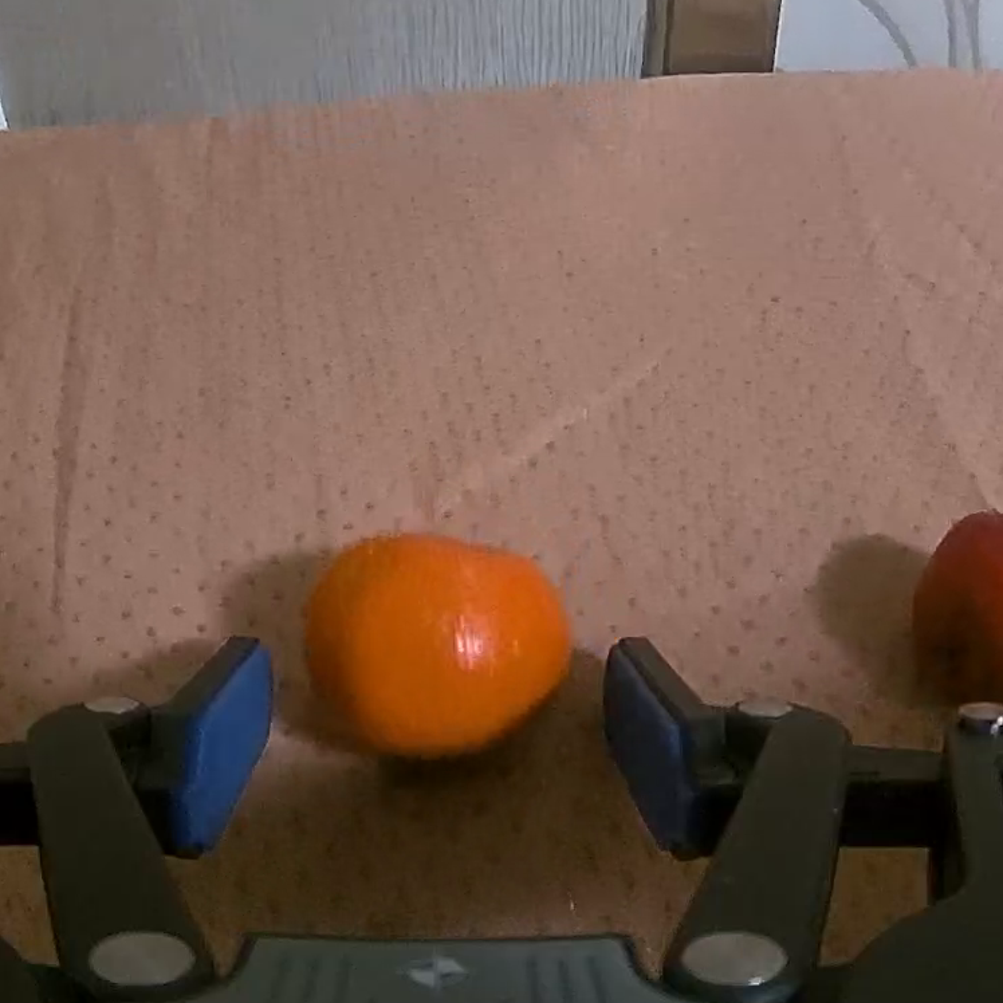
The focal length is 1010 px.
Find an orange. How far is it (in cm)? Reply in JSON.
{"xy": [439, 641], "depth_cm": 14.2}
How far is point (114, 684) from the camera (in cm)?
17.3
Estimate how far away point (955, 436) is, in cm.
21.0
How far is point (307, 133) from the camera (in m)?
0.33
